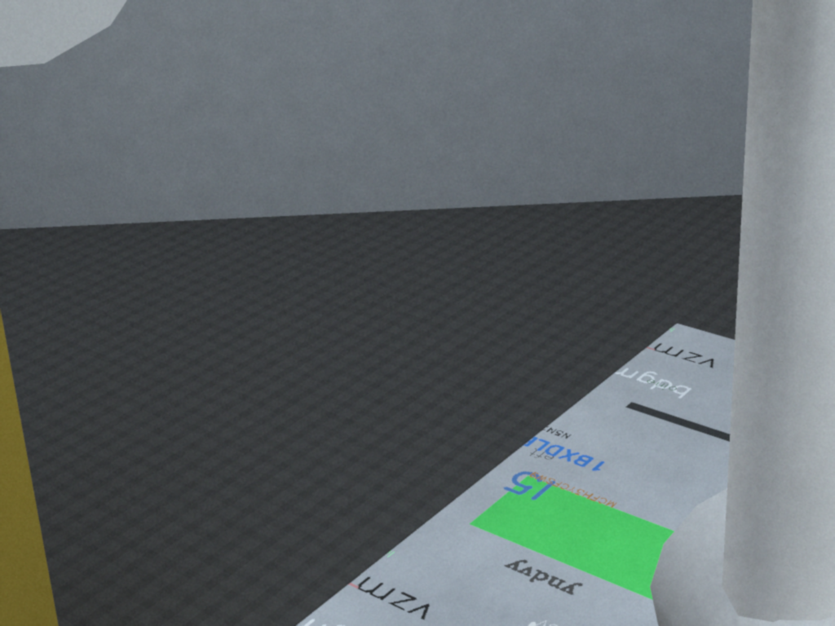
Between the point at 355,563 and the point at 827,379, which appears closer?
the point at 827,379

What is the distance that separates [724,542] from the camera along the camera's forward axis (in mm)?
454

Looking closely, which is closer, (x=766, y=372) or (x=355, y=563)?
(x=766, y=372)

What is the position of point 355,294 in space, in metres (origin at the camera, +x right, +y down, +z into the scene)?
(-0.125, -0.037, 2.866)

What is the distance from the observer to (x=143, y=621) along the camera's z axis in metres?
1.96

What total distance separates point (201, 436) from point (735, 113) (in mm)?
1495

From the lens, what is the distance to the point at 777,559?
16.77 inches

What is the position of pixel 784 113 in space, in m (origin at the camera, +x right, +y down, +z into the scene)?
(0.096, -0.052, 0.369)

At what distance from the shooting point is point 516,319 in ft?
9.02

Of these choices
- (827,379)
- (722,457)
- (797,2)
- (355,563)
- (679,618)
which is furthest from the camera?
(355,563)

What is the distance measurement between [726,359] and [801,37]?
0.65 meters

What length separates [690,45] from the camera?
10.199 ft

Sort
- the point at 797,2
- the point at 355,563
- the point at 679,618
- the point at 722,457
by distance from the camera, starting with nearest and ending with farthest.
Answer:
the point at 797,2
the point at 679,618
the point at 722,457
the point at 355,563

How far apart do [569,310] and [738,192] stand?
0.72 m

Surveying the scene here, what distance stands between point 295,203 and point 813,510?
9.396 ft

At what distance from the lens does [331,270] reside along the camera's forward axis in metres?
2.97

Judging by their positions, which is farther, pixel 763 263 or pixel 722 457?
pixel 722 457

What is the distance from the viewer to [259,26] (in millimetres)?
3044

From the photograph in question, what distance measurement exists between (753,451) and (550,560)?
0.38 metres

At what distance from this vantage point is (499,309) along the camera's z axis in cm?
278.8

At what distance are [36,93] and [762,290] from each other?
2.89 m

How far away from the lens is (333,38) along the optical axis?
3.06 metres

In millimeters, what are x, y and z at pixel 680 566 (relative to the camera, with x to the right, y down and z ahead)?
(90, 87, 483)
